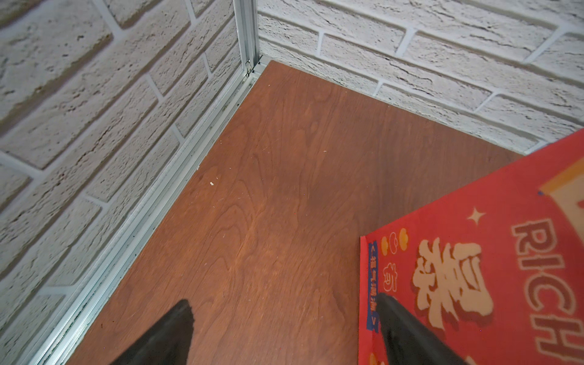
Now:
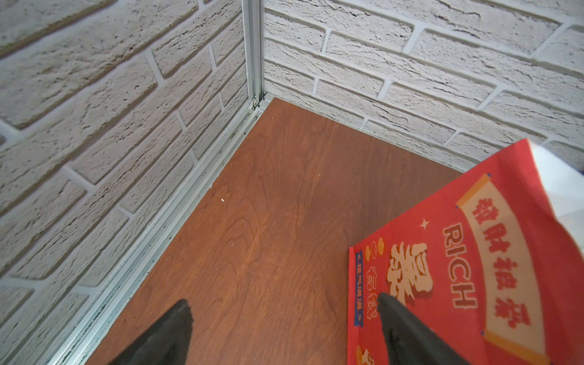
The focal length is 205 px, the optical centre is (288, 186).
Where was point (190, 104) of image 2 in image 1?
[165, 68]
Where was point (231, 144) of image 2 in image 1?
[221, 118]
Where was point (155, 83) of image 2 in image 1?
[109, 34]
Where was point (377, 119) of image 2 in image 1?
[395, 82]
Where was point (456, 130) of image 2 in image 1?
[493, 92]
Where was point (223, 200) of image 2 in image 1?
[212, 183]
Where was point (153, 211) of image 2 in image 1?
[133, 198]
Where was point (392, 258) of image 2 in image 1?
[421, 257]
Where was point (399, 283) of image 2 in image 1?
[432, 292]
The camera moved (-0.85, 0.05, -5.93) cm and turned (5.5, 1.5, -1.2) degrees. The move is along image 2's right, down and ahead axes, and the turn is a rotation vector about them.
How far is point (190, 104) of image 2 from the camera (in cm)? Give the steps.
Same point in image 1: (165, 68)
Lens distortion: small, but non-square pixels can throw off triangulation
Estimated depth ≈ 36.8 cm
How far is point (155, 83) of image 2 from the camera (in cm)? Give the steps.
Same point in image 1: (109, 34)
Lens distortion: small, but non-square pixels can throw off triangulation
Estimated depth ≈ 28.7 cm
